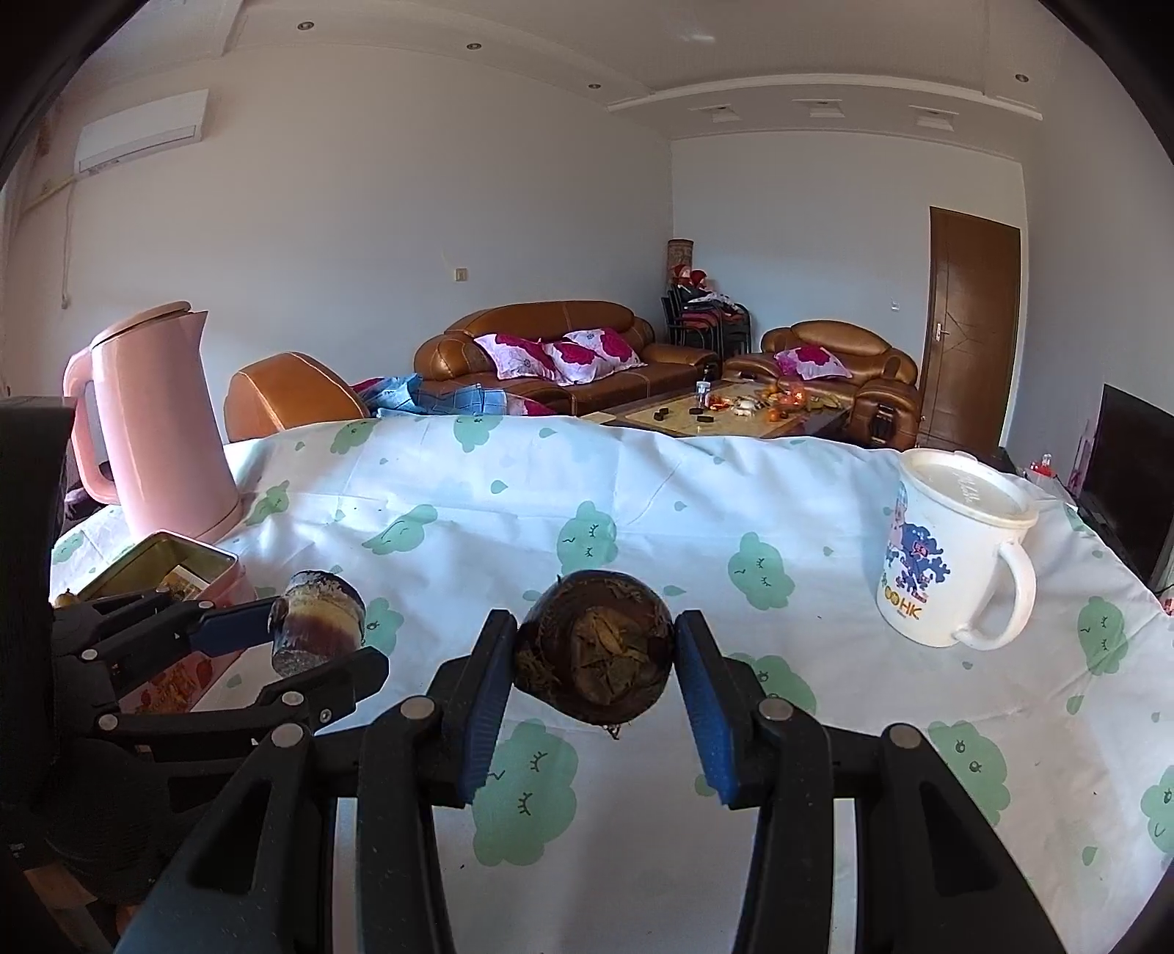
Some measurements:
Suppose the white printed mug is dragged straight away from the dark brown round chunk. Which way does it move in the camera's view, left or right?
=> right
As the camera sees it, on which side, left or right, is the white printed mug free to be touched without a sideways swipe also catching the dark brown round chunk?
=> right
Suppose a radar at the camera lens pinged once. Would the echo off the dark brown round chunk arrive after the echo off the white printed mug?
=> no
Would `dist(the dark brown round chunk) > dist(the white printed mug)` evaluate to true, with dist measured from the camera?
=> no
